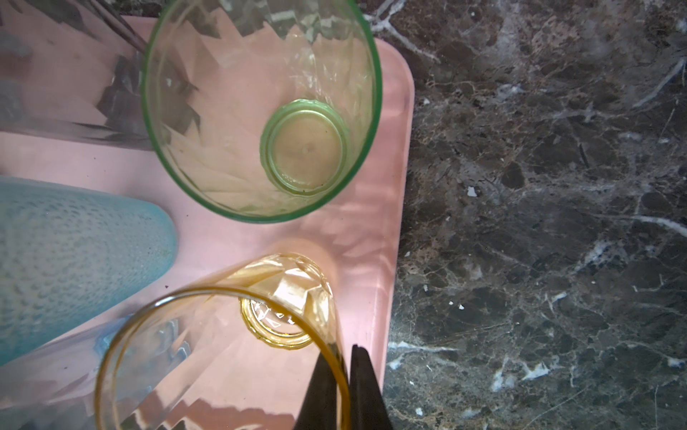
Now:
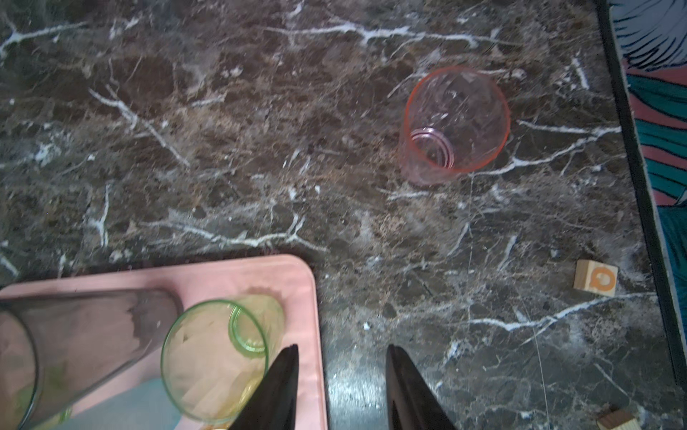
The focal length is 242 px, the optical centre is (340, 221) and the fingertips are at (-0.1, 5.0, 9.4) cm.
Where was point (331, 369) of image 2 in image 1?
[404, 243]
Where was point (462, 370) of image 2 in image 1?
[600, 285]
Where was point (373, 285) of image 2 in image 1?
[498, 131]
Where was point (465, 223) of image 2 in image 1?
[680, 58]
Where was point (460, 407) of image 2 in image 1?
[581, 333]
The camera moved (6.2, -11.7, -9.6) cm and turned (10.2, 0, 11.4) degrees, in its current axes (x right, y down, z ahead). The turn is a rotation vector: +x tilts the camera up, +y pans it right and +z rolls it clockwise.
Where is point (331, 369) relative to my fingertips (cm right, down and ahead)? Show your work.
Same point in image 1: (404, 243)
Lens distortion: small, but non-square pixels can throw off triangulation
Depth ~ 26.9 cm
Right of the camera ~ -1.0 cm
Down from the camera ~ 15.3 cm
Offset = (right, down, depth) - fingertips = (-1.0, 15.3, 26.9) - (-0.1, 5.0, 9.4) = (-0.9, 10.3, 17.5) cm
Between the fingers? no
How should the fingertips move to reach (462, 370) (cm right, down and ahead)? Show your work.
Same point in image 1: (600, 285)
Lens distortion: small
Without the rotation = (600, 285) rotated by (-10.2, 0, -11.4) degrees = (624, 277)
Disparity in x = 624 - 462 = 162 px
Pixels from centre = 624 - 340 = 284 px
Depth = (focal length * move right - pixels from centre * move ahead) / disparity = (242 * 6.2 - 284 * (-9.6)) / 162 = (1500.4 - (-2726.4)) / 162 = 4226.8 / 162 = 26.1 cm
Right of the camera ~ 13.2 cm
Down from the camera ~ 15.0 cm
Offset = (right, down, depth) - fingertips = (13.2, 15.0, 26.1) - (-0.1, 5.0, 9.4) = (13.3, 10.0, 16.7) cm
Between the fingers? no
